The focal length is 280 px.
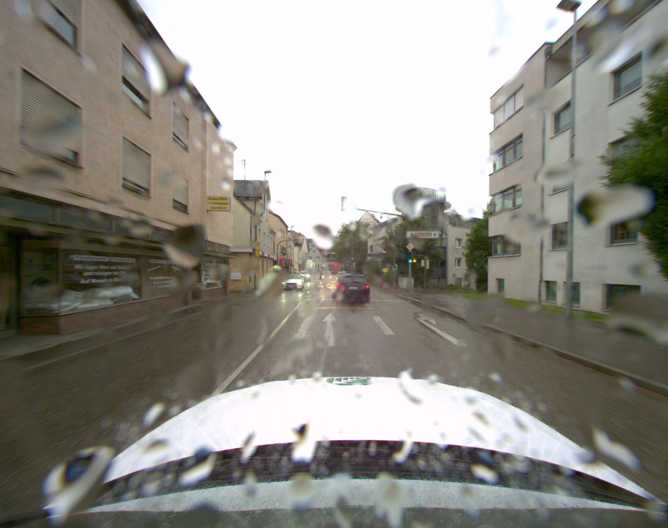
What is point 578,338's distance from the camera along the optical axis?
5.66 m

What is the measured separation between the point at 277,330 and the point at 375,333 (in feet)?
8.57

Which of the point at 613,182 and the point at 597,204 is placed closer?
the point at 613,182

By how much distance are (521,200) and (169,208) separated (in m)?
19.0

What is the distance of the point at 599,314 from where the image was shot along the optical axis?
9.98 metres

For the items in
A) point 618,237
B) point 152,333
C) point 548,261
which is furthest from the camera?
point 548,261

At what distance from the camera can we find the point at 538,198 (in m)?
15.0

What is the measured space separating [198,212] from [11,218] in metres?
8.77

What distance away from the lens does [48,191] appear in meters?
6.04

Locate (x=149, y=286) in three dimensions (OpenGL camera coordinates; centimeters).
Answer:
(-725, -90, -1113)

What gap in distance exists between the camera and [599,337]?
565cm

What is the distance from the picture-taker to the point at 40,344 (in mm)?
5924

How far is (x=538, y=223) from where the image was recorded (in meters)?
14.9

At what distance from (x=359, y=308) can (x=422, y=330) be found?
4516mm

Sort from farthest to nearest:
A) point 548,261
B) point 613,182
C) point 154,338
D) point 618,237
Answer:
point 548,261 > point 618,237 > point 613,182 > point 154,338

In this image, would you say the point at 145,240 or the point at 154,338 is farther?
the point at 145,240

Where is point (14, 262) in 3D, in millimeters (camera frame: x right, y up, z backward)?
(-8460, 39, -7656)

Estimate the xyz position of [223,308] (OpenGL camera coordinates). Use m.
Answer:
(-4.88, -1.97, -12.42)

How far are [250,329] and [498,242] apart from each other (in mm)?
18235

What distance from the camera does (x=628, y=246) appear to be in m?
10.3

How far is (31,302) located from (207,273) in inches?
333

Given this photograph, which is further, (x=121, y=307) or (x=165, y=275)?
(x=165, y=275)

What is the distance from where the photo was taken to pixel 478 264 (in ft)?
78.7
